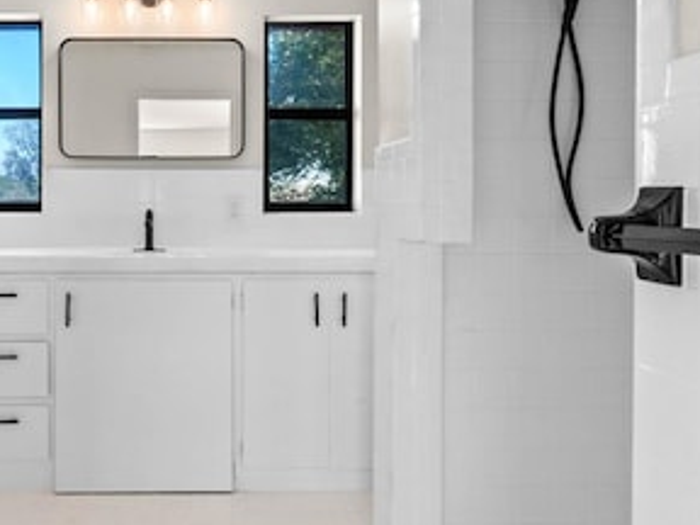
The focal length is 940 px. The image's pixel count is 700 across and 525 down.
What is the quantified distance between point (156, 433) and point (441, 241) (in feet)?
4.72

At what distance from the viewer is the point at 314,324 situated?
3.42 m

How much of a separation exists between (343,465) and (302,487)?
0.55ft

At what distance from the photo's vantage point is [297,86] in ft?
13.6

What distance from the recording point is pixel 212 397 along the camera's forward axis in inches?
133

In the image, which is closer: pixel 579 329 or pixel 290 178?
pixel 579 329

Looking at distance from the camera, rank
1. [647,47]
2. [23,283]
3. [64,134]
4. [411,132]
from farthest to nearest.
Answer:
[64,134]
[23,283]
[411,132]
[647,47]

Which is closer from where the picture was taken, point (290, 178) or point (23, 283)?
point (23, 283)

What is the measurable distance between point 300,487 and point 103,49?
201 cm

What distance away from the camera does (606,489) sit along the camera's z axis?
2737mm

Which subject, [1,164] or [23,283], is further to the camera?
[1,164]

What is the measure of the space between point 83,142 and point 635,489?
130 inches

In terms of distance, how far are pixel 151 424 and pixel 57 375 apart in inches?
15.2

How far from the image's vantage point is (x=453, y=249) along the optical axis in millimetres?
2600

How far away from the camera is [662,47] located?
1016 mm

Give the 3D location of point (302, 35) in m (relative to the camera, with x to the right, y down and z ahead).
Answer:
(-0.21, -1.01, 4.14)

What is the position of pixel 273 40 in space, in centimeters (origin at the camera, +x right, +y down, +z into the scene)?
(-34, -99, 411)

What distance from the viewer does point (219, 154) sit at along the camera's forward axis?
13.3 ft

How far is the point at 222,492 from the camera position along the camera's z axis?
11.1 feet

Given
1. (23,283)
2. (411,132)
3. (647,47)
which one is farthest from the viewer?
(23,283)

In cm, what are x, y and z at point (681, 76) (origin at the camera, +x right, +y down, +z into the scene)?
(32, -18, 98)

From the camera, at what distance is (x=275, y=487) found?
134 inches

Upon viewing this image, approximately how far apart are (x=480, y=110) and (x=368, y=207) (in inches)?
64.2
